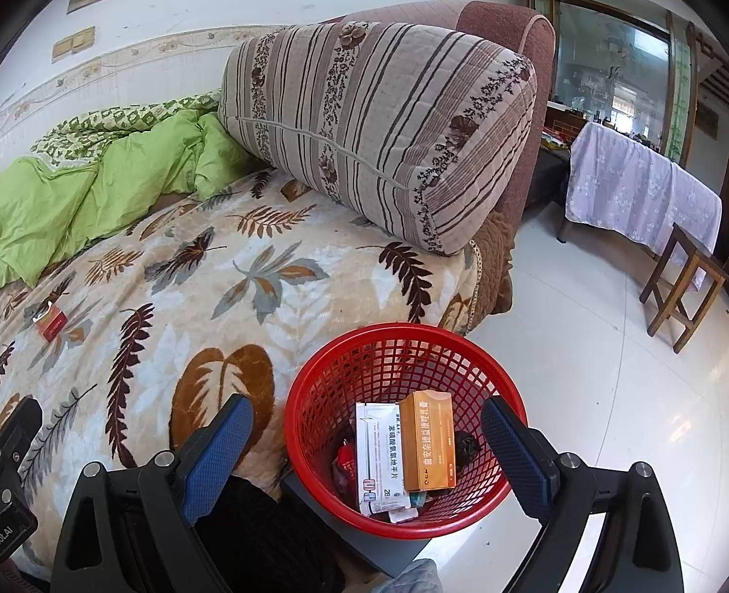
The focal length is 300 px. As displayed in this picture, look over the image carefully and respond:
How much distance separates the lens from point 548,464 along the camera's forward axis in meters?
0.059

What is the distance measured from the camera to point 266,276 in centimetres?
37.9

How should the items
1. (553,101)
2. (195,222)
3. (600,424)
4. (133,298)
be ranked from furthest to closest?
(553,101), (600,424), (195,222), (133,298)

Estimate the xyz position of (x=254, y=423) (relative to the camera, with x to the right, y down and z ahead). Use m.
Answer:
(-0.103, 0.116, 0.242)

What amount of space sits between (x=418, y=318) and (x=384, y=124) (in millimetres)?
270

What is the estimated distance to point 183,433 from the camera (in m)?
0.211

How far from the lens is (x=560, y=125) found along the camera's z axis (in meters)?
1.943

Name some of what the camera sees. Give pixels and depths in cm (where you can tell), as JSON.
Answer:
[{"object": "red mesh basket", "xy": [397, 336]}, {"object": "lilac cloth", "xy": [638, 186]}, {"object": "orange box", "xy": [428, 439], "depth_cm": 26.1}, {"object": "white box", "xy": [377, 454], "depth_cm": 26.9}, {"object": "red box", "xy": [51, 323]}, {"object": "wooden stool", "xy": [681, 288]}]

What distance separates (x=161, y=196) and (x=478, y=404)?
0.850 m

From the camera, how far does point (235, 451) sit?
0.086 metres

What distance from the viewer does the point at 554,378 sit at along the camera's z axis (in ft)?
2.457

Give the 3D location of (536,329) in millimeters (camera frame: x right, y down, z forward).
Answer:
(605, 110, 911)

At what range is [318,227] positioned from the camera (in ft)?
1.608

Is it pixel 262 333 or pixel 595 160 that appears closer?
pixel 262 333

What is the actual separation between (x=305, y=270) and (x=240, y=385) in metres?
0.182

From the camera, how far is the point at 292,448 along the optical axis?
19.6 centimetres

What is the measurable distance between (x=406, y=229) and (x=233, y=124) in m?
0.585

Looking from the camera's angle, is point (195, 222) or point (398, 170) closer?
point (398, 170)
